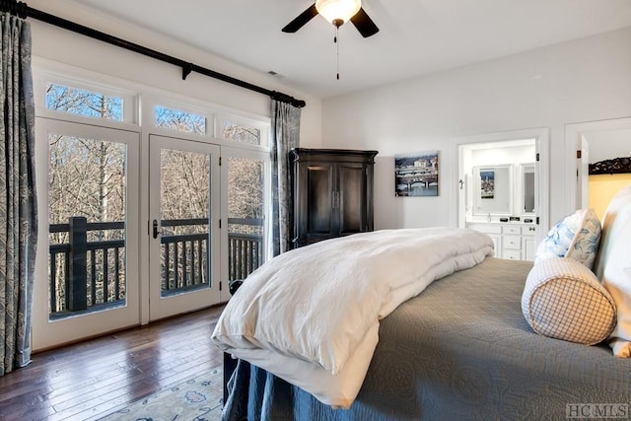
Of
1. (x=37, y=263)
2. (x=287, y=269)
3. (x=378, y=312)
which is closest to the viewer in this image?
(x=378, y=312)

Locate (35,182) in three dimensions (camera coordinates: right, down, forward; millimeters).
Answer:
(-2115, -208, 2486)

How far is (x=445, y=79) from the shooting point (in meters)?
4.13

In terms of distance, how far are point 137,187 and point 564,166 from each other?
4.34 meters

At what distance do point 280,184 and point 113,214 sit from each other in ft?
6.39

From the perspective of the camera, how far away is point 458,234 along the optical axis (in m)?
2.13

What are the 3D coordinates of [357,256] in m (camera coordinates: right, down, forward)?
(0.17, 0.19, 1.36)

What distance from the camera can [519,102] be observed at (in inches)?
143

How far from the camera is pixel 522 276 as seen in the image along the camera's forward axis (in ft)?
5.88

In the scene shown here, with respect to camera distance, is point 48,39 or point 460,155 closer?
point 48,39

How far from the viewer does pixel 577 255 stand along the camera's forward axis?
1.33 m

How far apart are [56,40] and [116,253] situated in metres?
1.87

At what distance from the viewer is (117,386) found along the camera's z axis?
2.16 metres

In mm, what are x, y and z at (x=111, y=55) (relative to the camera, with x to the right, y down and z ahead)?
(-1860, -1414, 3014)

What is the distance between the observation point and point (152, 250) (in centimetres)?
333

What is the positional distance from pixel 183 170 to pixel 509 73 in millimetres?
3778

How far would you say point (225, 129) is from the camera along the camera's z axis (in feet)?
13.2

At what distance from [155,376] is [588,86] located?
462cm

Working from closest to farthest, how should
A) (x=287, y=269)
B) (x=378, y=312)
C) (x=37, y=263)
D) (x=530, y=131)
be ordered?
1. (x=378, y=312)
2. (x=287, y=269)
3. (x=37, y=263)
4. (x=530, y=131)

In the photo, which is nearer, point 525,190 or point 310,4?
point 310,4

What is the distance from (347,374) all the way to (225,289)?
3.21 meters

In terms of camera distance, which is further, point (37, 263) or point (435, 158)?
point (435, 158)

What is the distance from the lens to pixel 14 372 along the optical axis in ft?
7.68
